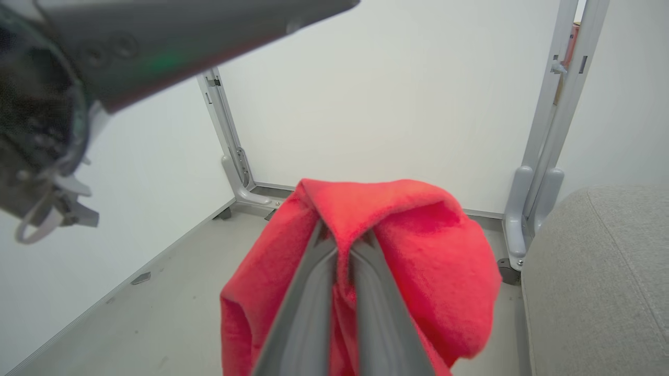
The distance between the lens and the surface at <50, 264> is 54.2 centimetres.
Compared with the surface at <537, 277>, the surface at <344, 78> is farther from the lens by 30.4 centimetres.
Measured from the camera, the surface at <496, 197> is 72.8 centimetres away.
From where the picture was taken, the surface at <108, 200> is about 62.9 centimetres away.
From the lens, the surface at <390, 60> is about 66.6 centimetres away.
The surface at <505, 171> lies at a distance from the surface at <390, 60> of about 42.6 centimetres.
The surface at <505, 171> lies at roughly 68.4 centimetres from the camera.
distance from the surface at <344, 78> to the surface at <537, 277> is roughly 64.2 centimetres
